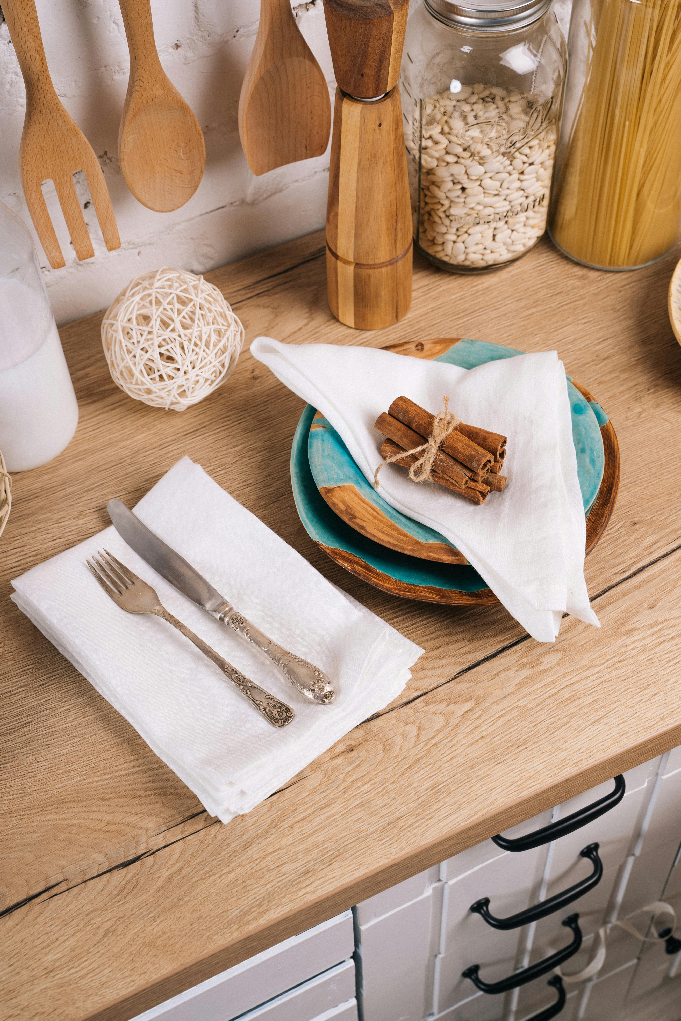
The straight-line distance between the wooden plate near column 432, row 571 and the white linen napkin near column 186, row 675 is 0.186 meters.
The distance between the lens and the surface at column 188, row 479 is 0.920 meters.
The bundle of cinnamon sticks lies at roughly 0.870 meters from the camera.
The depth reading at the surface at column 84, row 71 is 0.948 meters.
